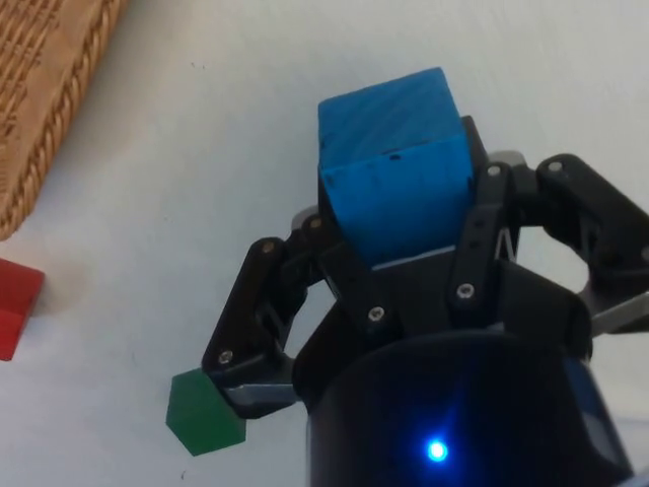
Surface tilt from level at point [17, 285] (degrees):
88 deg
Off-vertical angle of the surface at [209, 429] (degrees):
90 deg
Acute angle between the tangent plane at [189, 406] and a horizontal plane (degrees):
87 deg
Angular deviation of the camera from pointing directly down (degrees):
36 deg
